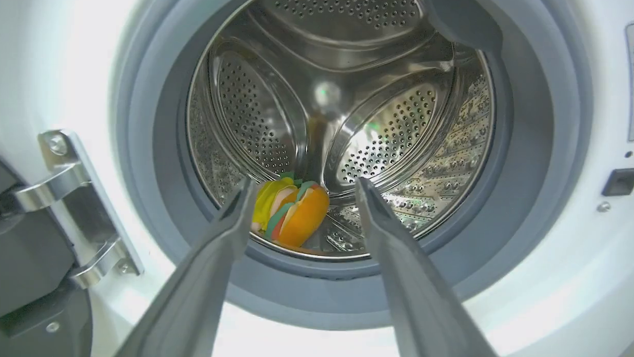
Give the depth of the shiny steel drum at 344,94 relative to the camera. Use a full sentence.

From the viewpoint of this photo, the shiny steel drum at 344,94 is 53.9 cm away.

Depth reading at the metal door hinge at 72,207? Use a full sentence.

The picture puts the metal door hinge at 72,207 at a depth of 19.3 cm.

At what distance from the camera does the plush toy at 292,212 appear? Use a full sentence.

Relative to the camera, the plush toy at 292,212 sits at a depth of 42.4 cm.

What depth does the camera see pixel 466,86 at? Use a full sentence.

The estimated depth of pixel 466,86 from the camera is 48.2 cm.

